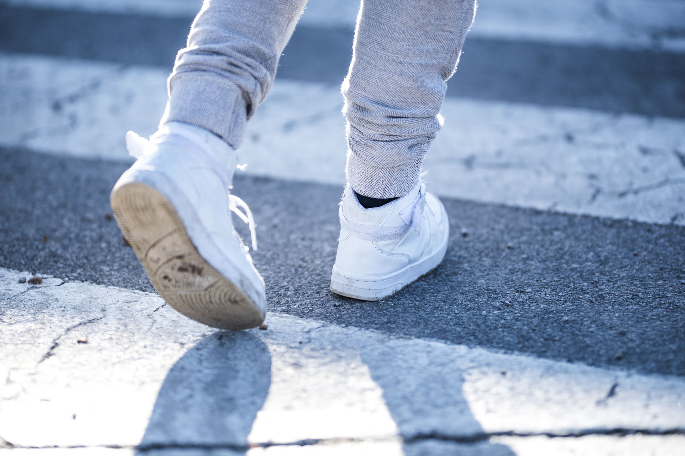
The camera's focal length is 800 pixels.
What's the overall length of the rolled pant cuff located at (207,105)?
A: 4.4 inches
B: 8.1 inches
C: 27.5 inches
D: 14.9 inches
A
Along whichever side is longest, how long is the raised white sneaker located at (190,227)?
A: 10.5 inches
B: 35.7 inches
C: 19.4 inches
A
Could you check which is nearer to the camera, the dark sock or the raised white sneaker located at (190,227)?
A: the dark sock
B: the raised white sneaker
B
